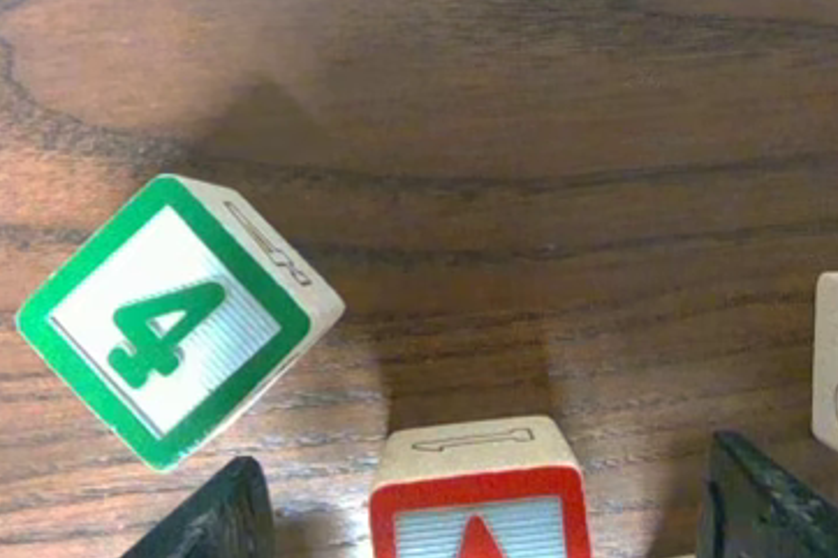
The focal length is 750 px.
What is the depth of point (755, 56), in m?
0.14
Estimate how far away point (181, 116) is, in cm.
13.3
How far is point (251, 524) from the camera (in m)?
0.08
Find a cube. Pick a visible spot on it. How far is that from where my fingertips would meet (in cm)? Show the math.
Where the fingertips would meet: pixel (465, 515), depth ≈ 9.5 cm
Cube: pixel (188, 304), depth ≈ 10.2 cm
Ahead = object depth - fingertip depth = 10.2 - 9.5 = 0.7 cm
Right of the fingertips ≈ -3.8 cm
Down from the fingertips ≈ -2.6 cm
Total distance = √(ahead² + right² + down²) = √(0.7² + (-3.8)² + (-2.6)²) = 4.7 cm
